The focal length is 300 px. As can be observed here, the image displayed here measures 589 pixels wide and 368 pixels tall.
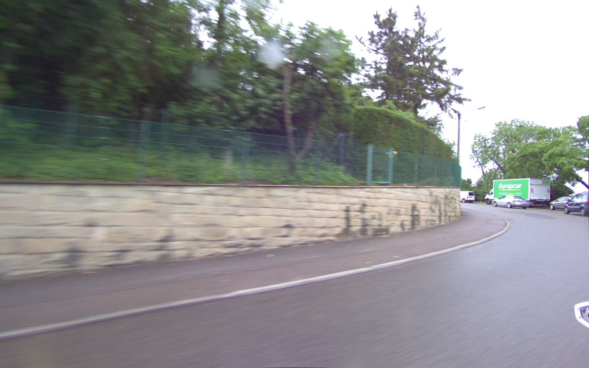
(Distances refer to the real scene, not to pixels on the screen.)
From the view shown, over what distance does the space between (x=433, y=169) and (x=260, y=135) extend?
26.5ft

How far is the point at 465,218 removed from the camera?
51.8ft

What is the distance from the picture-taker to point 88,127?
25.3 ft

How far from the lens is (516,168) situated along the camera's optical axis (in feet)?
130

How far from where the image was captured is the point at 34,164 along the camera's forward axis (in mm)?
5922

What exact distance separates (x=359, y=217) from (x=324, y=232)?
1605 mm

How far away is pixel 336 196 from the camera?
30.1 ft

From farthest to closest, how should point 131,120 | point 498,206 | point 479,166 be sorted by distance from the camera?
point 479,166
point 498,206
point 131,120

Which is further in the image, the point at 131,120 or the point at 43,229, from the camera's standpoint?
the point at 131,120

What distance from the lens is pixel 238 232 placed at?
7.35 m

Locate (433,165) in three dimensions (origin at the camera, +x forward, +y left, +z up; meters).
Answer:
(13.70, -6.22, 0.92)

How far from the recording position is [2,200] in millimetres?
5190

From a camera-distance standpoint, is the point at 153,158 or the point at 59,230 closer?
the point at 59,230

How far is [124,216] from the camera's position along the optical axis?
614 cm

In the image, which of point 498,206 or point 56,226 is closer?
point 56,226

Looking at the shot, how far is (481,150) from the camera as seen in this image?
5598 centimetres

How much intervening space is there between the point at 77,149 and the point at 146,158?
4.63 feet

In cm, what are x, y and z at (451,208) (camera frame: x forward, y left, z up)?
(1606, -820, -116)

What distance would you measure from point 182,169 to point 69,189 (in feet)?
7.39

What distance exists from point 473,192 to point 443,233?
4757cm

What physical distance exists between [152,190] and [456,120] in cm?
2643

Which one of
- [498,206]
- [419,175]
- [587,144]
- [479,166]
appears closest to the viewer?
[419,175]

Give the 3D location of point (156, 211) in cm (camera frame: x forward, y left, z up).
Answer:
(649, 302, -52)
